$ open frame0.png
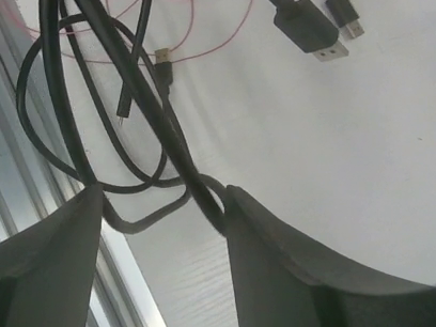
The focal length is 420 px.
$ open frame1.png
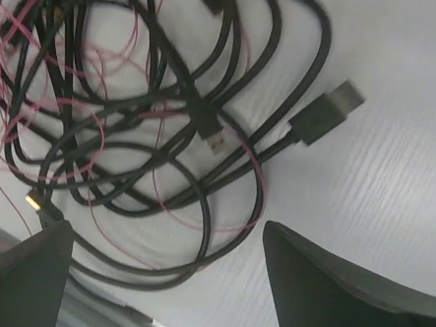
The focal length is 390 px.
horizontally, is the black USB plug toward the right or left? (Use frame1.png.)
Right
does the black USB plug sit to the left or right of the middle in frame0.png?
Right
